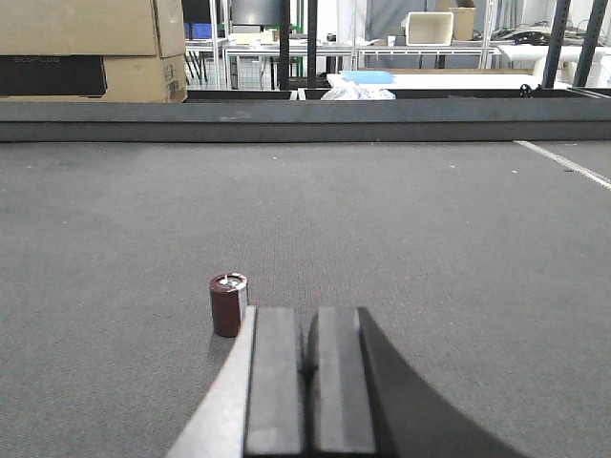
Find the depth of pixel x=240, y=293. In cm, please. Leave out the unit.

36.4

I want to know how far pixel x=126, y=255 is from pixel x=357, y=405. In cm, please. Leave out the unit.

45.9

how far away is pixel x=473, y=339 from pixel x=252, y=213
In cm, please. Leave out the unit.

32.7

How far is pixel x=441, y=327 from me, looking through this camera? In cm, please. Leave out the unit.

37.9

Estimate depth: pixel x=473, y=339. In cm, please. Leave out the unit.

36.4

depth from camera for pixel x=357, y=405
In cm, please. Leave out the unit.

8.4

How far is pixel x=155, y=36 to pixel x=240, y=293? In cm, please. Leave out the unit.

64.7

